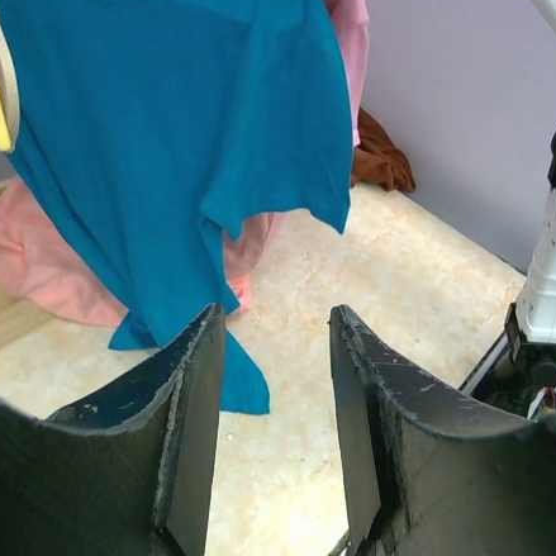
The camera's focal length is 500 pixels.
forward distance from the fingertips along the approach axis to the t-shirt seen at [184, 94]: 328 millimetres
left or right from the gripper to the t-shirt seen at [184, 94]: Left
